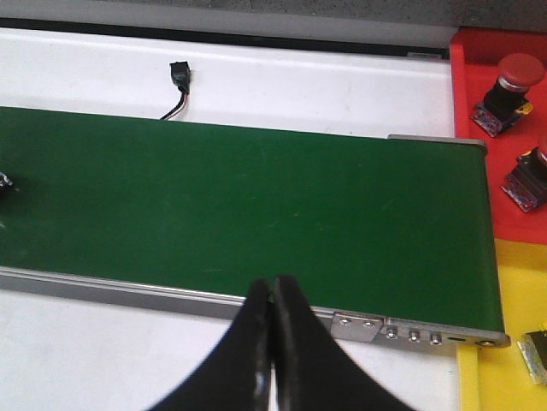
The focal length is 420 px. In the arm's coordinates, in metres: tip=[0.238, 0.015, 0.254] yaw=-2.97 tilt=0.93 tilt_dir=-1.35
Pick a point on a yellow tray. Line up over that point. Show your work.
Yellow tray: at (497, 383)
Spot straight below the gripper: (301, 398)
Offset right in the picture: about 0.145 m
Offset up in the picture: about 0.015 m
Picture right, in the arm's axes = (cos(yaw), sin(yaw)) = (cos(-2.97), sin(-2.97)) = (-0.985, -0.171)
Picture up, in the arm's axes = (-sin(yaw), cos(yaw)) = (0.171, -0.985)
Move = offset right * picture right + offset up * picture up = 0.145 * (-0.985, -0.171) + 0.015 * (0.171, -0.985) = (-0.140, -0.040) m
New position = tip + move = (0.238, 0.015) + (-0.140, -0.040) = (0.098, -0.025) m
Length of the move = sqrt((-0.140)^2 + (-0.040)^2) = 0.146 m
Lined up before moving (within 0.02 m)? 0.146 >= 0.02, so no
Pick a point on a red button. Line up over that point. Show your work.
Red button: at (521, 68)
Spot straight below the gripper: (301, 398)
Offset right in the picture: about 0.204 m
Offset up in the picture: about 0.250 m
Picture right, in the arm's axes = (cos(yaw), sin(yaw)) = (cos(-2.97), sin(-2.97)) = (-0.985, -0.171)
Picture up, in the arm's axes = (-sin(yaw), cos(yaw)) = (0.171, -0.985)
Move = offset right * picture right + offset up * picture up = 0.204 * (-0.985, -0.171) + 0.250 * (0.171, -0.985) = (-0.158, -0.281) m
New position = tip + move = (0.238, 0.015) + (-0.158, -0.281) = (0.080, -0.266) m
Length of the move = sqrt((-0.158)^2 + (-0.281)^2) = 0.322 m
Lined up before moving (within 0.02 m)? 0.322 >= 0.02, so no
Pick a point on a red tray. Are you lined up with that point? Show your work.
Red tray: at (477, 49)
Spot straight below the gripper: (301, 398)
Offset right in the picture: about 0.206 m
Offset up in the picture: about 0.339 m
Picture right, in the arm's axes = (cos(yaw), sin(yaw)) = (cos(-2.97), sin(-2.97)) = (-0.985, -0.171)
Picture up, in the arm's axes = (-sin(yaw), cos(yaw)) = (0.171, -0.985)
Move = offset right * picture right + offset up * picture up = 0.206 * (-0.985, -0.171) + 0.339 * (0.171, -0.985) = (-0.145, -0.369) m
New position = tip + move = (0.238, 0.015) + (-0.145, -0.369) = (0.093, -0.354) m
Length of the move = sqrt((-0.145)^2 + (-0.369)^2) = 0.396 m
Lined up (within 0.02 m)? 0.396 >= 0.02, so no
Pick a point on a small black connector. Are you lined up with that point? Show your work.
Small black connector: at (179, 68)
Spot straight below the gripper: (301, 398)
Offset right in the picture: about -0.121 m
Offset up in the picture: about 0.347 m
Picture right, in the arm's axes = (cos(yaw), sin(yaw)) = (cos(-2.97), sin(-2.97)) = (-0.985, -0.171)
Picture up, in the arm's axes = (-sin(yaw), cos(yaw)) = (0.171, -0.985)
Move = offset right * picture right + offset up * picture up = -0.121 * (-0.985, -0.171) + 0.347 * (0.171, -0.985) = (0.179, -0.321) m
New position = tip + move = (0.238, 0.015) + (0.179, -0.321) = (0.417, -0.306) m
Length of the move = sqrt(0.179^2 + (-0.321)^2) = 0.368 m
Lined up (within 0.02 m)? 0.368 >= 0.02, so no
